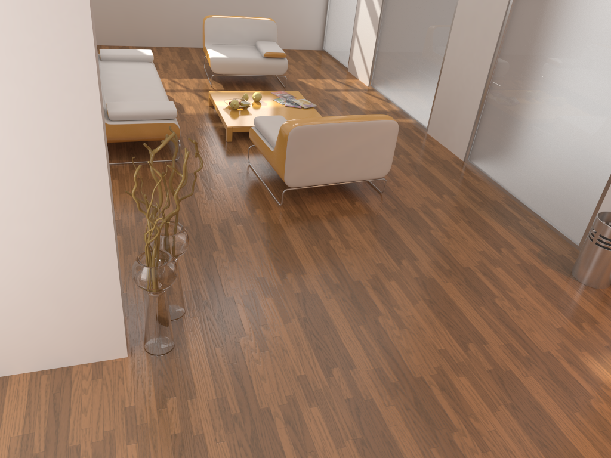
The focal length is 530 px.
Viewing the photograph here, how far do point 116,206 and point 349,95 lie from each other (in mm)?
3633

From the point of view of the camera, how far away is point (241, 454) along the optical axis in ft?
7.21

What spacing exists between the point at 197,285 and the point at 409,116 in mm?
3748

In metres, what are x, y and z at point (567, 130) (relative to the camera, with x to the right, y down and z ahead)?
(1.92, -0.73, 3.89)

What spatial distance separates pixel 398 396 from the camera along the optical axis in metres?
2.54

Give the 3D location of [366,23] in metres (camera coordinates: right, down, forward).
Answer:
(0.77, -2.62, 6.76)

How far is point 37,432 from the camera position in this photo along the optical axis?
86.3 inches

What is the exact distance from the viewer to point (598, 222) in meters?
3.35

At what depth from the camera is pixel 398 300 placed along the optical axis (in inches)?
125

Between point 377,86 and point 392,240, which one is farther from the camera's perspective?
point 377,86

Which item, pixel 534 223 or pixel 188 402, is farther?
pixel 534 223

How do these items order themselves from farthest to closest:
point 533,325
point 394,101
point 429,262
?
point 394,101 > point 429,262 > point 533,325

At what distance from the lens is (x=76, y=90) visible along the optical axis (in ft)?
6.10

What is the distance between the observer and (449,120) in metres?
5.23

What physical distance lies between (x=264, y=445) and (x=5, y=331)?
1223 mm

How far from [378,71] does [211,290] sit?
445 centimetres

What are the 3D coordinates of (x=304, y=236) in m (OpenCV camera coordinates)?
(-0.01, 0.05, 3.67)

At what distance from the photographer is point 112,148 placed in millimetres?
4538

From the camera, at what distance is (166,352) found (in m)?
2.61

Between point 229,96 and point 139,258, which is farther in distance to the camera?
point 229,96

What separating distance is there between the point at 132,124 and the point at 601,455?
371cm

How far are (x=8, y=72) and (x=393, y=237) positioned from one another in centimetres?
265

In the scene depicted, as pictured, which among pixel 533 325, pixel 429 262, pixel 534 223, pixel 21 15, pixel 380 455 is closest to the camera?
pixel 21 15
